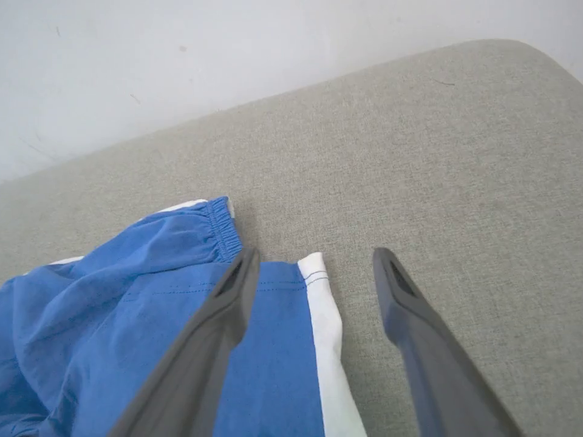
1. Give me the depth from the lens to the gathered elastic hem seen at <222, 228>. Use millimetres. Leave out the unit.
240
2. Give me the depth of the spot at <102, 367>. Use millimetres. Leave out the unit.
187
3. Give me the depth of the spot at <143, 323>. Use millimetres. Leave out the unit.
199
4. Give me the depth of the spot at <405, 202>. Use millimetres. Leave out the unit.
218
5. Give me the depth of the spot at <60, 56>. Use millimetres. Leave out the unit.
483
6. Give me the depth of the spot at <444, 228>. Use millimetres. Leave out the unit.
197
